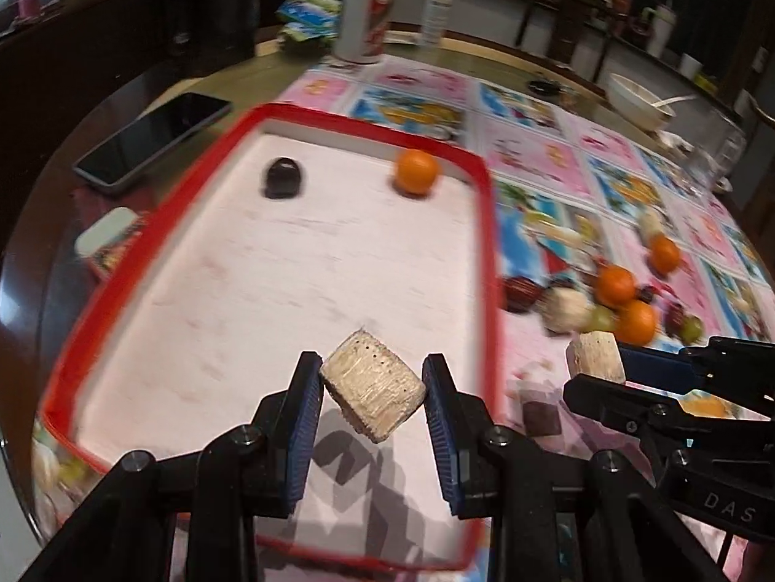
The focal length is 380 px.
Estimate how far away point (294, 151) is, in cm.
31.0
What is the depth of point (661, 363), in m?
0.136
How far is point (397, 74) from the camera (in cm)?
49.1
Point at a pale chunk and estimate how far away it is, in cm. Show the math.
Location: (373, 390)
Edges: (335, 349), (405, 422)
Apparent size = sqrt((405 - 335)^2 + (422 - 349)^2) = 101 px
True size: about 2.9 cm
Depth = focal length * true size / apparent size = 380 * 2.9 / 101 = 10.9 cm
